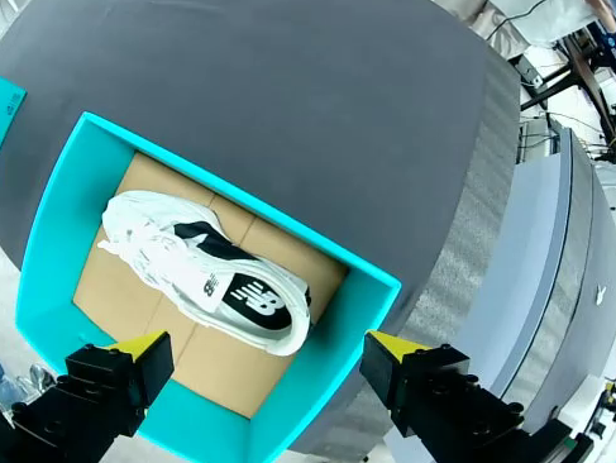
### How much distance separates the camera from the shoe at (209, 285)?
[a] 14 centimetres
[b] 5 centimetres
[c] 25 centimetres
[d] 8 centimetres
c

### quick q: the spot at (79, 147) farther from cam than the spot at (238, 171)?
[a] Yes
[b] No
b

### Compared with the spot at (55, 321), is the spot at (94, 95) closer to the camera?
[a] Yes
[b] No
b

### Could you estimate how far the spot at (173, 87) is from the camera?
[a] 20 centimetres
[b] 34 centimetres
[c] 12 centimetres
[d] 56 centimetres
b

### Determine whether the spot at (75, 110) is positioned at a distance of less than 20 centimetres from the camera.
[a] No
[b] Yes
a

